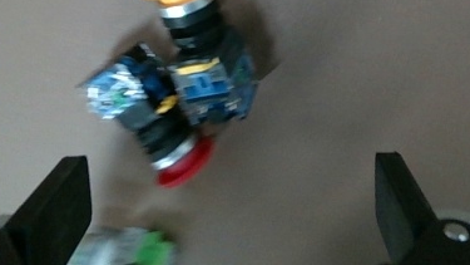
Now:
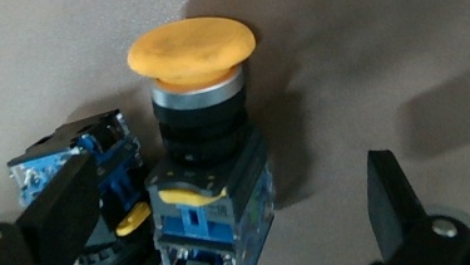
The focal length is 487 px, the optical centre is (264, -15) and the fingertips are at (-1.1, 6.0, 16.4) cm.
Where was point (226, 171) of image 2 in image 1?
[216, 50]
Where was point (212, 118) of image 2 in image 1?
[200, 18]
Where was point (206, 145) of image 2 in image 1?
[200, 35]
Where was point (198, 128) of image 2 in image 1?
[192, 26]
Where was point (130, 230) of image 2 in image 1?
[167, 109]
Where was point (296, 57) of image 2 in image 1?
out of view
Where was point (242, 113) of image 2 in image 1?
[219, 14]
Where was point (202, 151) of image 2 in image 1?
[198, 40]
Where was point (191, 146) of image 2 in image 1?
[190, 38]
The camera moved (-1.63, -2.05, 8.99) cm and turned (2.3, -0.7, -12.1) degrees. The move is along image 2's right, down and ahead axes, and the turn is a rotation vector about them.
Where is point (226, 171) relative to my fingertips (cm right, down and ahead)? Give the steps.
Same point in image 1: (216, 50)
Lens distortion: small
With the camera's turn undone = (216, 50) rotated by (-2.3, 0.7, 12.1) degrees = (207, 59)
Shift in y = 59 - 171 = -112 px
Pixels from centre = 59 - (-15) = 74 px
Depth = (focal length × move down - pixels from centre × move ahead) / shift = (487 × (-2.05) - 74 × 8.99) / (-112) = (-998.35 - 665.26) / (-112) = -1663.61 / (-112) = 14.9 cm
Right of the camera = (x - centre x) × depth / focal length = (226 - 264) × 14.9 / 487 = -1.2 cm
Down from the camera = (y - centre y) × depth / focal length = (171 - (-15)) × 14.9 / 487 = 5.7 cm
Offset = (right, down, depth) - fingertips = (-1.2, 5.7, 14.9) - (-1.1, 6.0, 16.4) = (-0.1, -0.3, -1.5) cm
Between the fingers? yes
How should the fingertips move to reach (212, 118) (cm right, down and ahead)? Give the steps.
Same point in image 1: (200, 18)
Lens distortion: small
With the camera's turn undone = (200, 18) rotated by (-2.3, 0.7, 12.1) degrees = (198, 24)
Shift in y = 24 - 118 = -94 px
Pixels from centre = 24 - (-15) = 39 px
Depth = (focal length × move down - pixels from centre × move ahead) / shift = (487 × (-2.05) - 39 × 8.99) / (-94) = (-998.35 - 350.61) / (-94) = -1348.96 / (-94) = 14.4 cm
Right of the camera = (x - centre x) × depth / focal length = (212 - 264) × 14.4 / 487 = -1.5 cm
Down from the camera = (y - centre y) × depth / focal length = (118 - (-15)) × 14.4 / 487 = 3.9 cm
Offset = (right, down, depth) - fingertips = (-1.5, 3.9, 14.4) - (-1.1, 6.0, 16.4) = (-0.4, -2.1, -2.0) cm
Between the fingers? no
